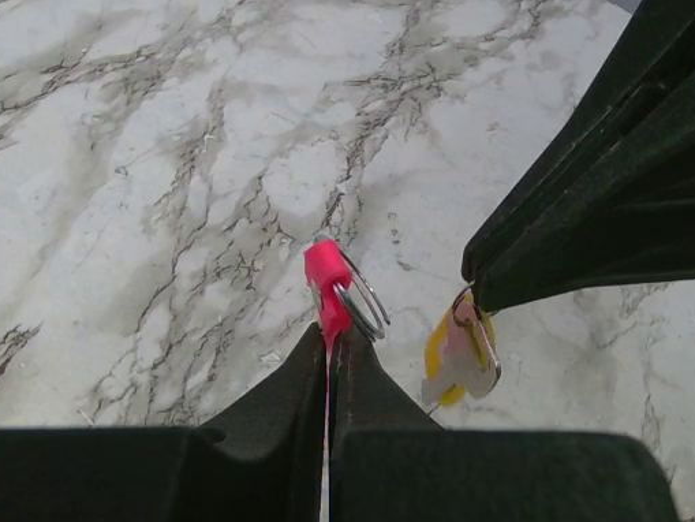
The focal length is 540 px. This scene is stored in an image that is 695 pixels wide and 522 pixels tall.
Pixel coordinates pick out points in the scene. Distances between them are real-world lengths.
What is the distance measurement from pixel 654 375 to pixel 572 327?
0.058m

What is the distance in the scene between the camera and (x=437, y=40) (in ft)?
1.441

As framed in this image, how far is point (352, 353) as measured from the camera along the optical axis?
0.116 meters

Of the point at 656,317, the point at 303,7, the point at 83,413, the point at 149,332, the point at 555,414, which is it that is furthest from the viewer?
the point at 303,7

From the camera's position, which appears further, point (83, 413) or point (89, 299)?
point (89, 299)

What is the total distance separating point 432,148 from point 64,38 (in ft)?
0.850

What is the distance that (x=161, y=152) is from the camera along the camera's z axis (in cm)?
33.2

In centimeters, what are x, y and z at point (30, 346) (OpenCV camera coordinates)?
(-15.4, 4.2, 26.2)

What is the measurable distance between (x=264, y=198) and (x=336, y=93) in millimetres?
108

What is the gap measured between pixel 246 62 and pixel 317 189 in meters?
0.117

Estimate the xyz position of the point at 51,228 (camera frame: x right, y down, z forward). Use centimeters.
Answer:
(-16.1, -1.7, 29.3)

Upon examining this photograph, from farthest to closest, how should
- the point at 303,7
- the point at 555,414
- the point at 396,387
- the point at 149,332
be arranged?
the point at 303,7 → the point at 555,414 → the point at 149,332 → the point at 396,387

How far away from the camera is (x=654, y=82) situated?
0.365ft

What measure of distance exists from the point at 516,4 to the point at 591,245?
444 mm

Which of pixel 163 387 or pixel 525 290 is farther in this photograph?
pixel 163 387

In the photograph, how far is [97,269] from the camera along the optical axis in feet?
0.944

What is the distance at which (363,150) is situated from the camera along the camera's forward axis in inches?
14.37

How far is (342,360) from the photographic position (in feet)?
0.362

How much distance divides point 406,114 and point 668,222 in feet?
0.925

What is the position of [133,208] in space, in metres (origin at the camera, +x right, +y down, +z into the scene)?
(-0.123, -0.030, 0.309)

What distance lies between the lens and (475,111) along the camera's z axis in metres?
0.407

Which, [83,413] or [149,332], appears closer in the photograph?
[83,413]

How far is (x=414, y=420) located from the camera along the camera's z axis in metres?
0.079
